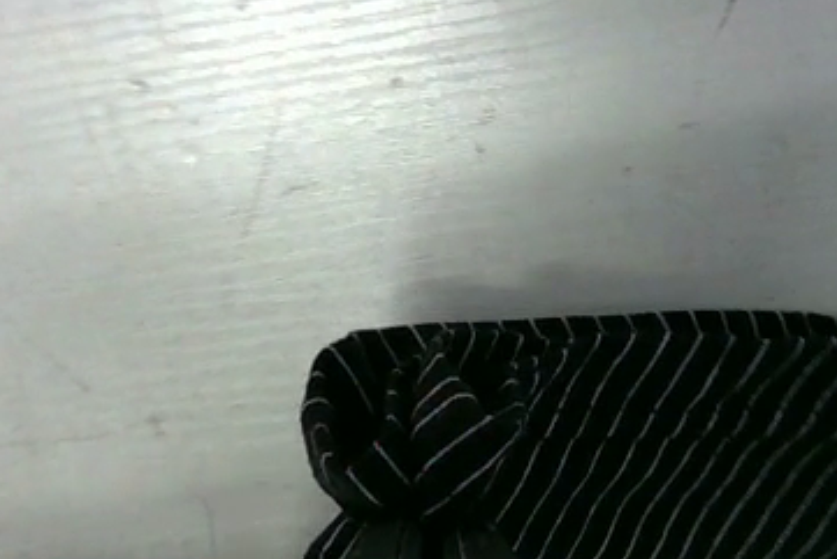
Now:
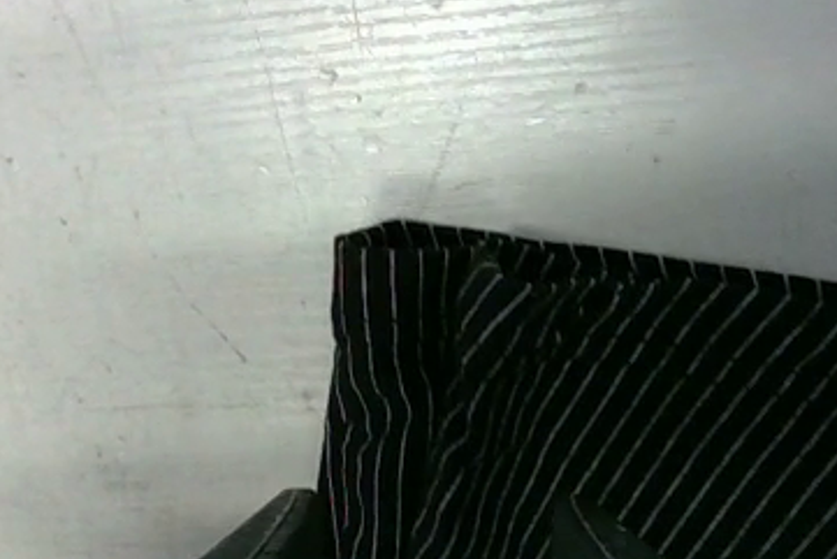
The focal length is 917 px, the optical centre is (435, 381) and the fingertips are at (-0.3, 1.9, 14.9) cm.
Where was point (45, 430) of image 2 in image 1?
out of view
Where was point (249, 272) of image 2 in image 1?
[80, 297]
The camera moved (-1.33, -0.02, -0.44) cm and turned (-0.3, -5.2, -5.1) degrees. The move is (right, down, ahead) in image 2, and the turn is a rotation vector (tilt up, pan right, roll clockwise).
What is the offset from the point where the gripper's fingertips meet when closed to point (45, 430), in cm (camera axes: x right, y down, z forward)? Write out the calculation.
Match in image 1: out of view, so can't triangulate
Estimated depth ≈ 22.0 cm
Right of the camera = (x − centre x) × depth / focal length = (45 − 435) × 22.0 / 917 = -9.4 cm
Down from the camera = (y − centre y) × depth / focal length = (430 − 381) × 22.0 / 917 = 1.2 cm
Offset = (right, down, depth) − fingertips = (-9.4, 1.2, 22.0) − (-0.3, 1.9, 14.9) = (-9.1, -0.7, 7.1) cm
Would closing now pinch that exact spot? no
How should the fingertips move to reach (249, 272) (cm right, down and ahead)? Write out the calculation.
Match in image 1: (80, 297)
Lens distortion: small
Corrected for the turn = (80, 297) rotated by (0.3, 5.2, 5.1) degrees = (181, 268)
Shift in x = 181 − 249 = -68 px
Pixels from centre = 181 − 435 = -254 px
Depth = (focal length × move right − pixels from centre × move ahead) / shift = (917 × (-1.33) − (-254) × (-0.44)) / (-68) = (-1219.61 − 111.76) / (-68) = -1331.37 / (-68) = 19.6 cm
Right of the camera = (x − centre x) × depth / focal length = (249 − 435) × 19.6 / 917 = -4.0 cm
Down from the camera = (y − centre y) × depth / focal length = (272 − 381) × 19.6 / 917 = -2.3 cm
Offset = (right, down, depth) − fingertips = (-4.0, -2.3, 19.6) − (-0.3, 1.9, 14.9) = (-3.7, -4.2, 4.7) cm
Would closing now pinch that exact spot? no
